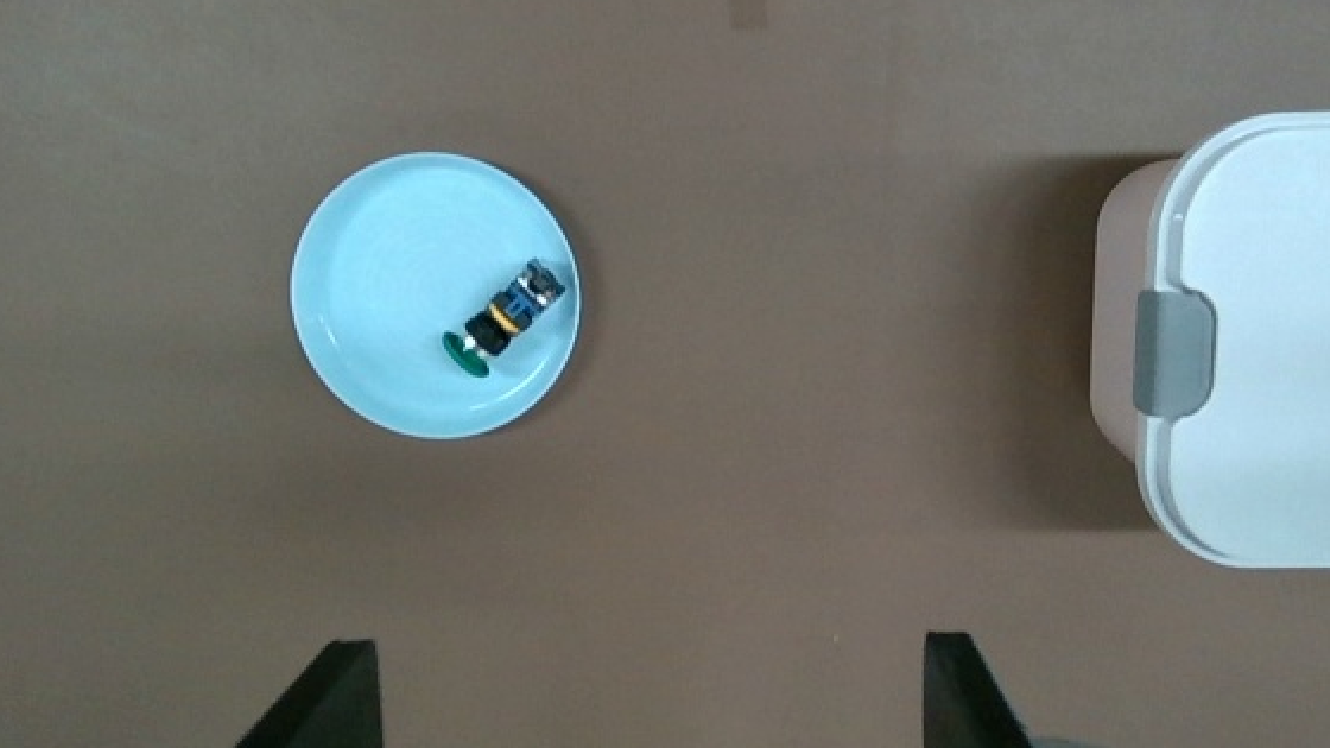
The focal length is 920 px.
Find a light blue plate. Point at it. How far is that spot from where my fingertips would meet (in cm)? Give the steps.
Where the fingertips would meet: at (657, 650), depth ≈ 16.4 cm
Light blue plate: at (419, 238), depth ≈ 60.6 cm
Forward = object depth − fingertip depth = 60.6 − 16.4 = 44.2 cm
Right of the fingertips ≈ -18.5 cm
Down from the fingertips ≈ -10.4 cm
Total distance = √(forward² + right² + down²) = √(44.2² + (-18.5)² + (-10.4)²) = 49.0 cm
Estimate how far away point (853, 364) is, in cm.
62.1
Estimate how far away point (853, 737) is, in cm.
65.9
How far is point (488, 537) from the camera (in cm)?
63.5
